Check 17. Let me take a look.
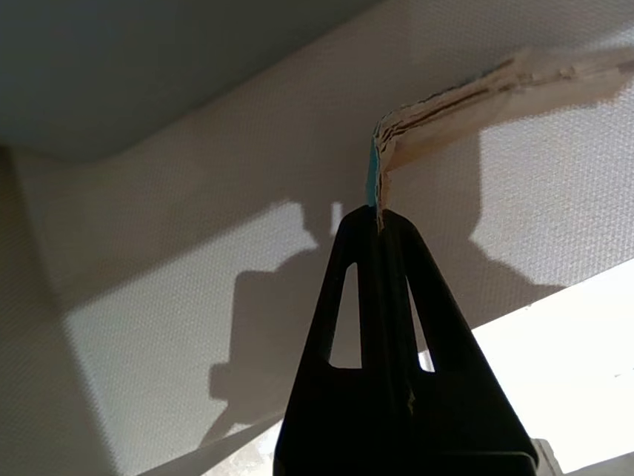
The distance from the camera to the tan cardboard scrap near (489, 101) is 15.7 cm.
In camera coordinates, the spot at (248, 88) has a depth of 17.6 cm.
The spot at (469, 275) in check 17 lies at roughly 15.9 cm from the camera.
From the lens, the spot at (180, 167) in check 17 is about 17.7 cm away.
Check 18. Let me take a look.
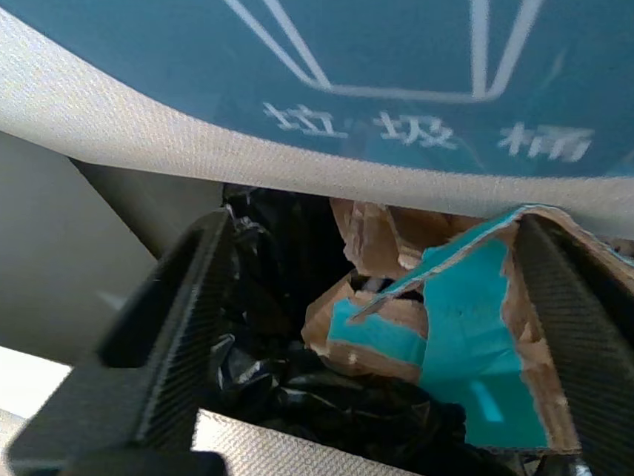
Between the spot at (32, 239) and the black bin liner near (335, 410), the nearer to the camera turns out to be the black bin liner near (335, 410).
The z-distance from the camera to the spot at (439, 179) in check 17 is 16.3 cm.
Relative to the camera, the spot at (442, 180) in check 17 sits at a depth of 16.3 cm.
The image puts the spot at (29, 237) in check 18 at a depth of 25.0 cm.
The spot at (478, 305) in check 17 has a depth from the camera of 15.8 cm.
